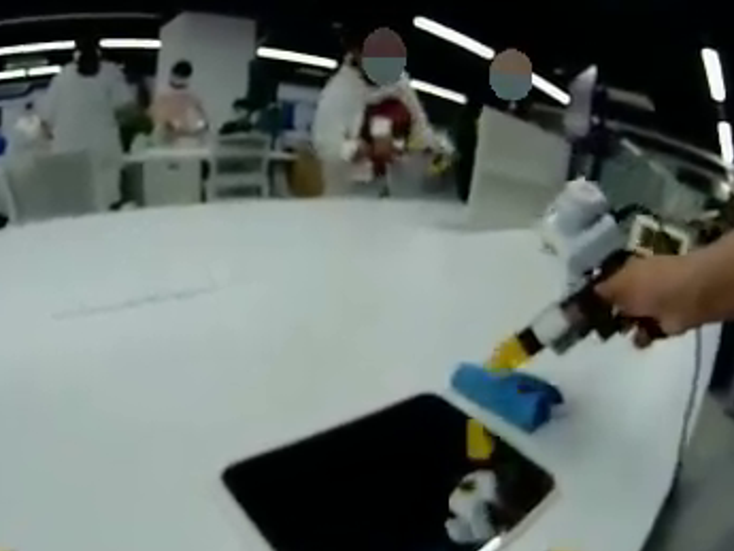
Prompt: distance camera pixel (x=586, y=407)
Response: 46.6 cm from the camera.

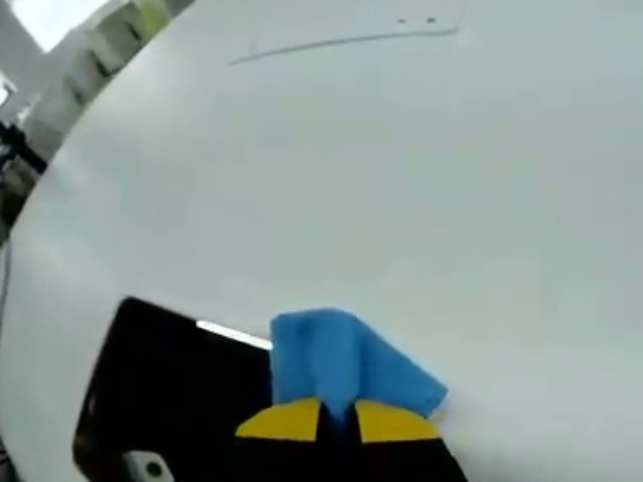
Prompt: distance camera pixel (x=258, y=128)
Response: 31.5 cm from the camera.

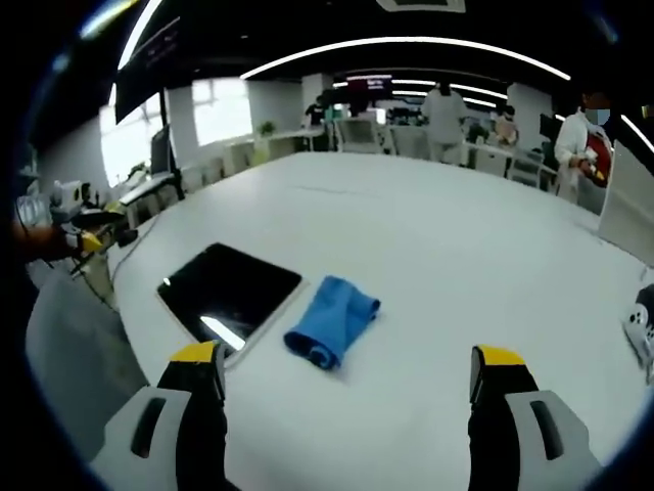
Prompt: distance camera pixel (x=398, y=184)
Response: 62.0 cm from the camera.

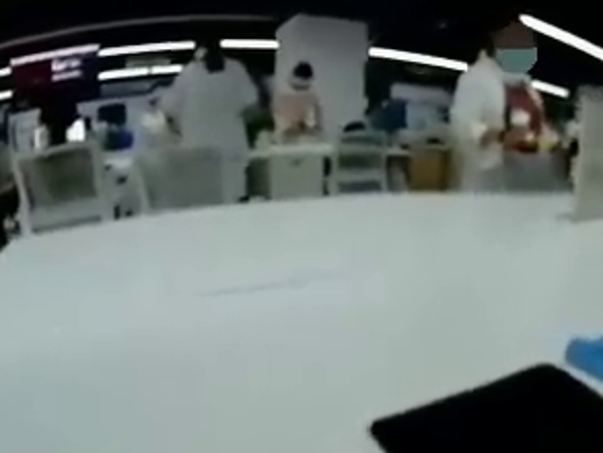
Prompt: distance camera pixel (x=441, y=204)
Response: 123.5 cm from the camera.

